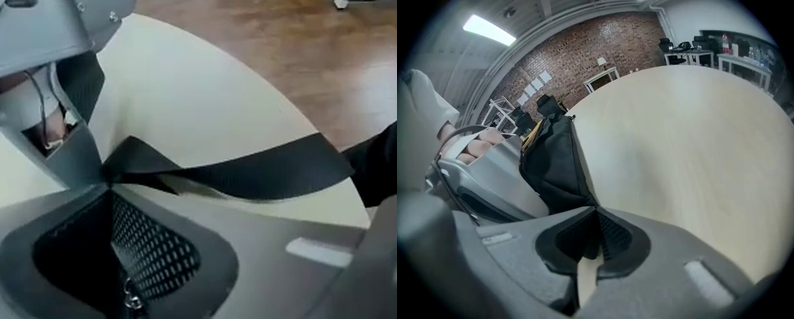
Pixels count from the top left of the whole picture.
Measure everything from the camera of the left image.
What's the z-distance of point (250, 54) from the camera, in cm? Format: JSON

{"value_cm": 95.0}

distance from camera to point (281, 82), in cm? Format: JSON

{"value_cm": 92.9}

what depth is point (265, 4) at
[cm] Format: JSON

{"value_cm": 98.1}

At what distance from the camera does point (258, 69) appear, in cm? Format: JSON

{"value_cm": 93.9}

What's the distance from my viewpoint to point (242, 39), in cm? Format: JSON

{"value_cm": 96.0}

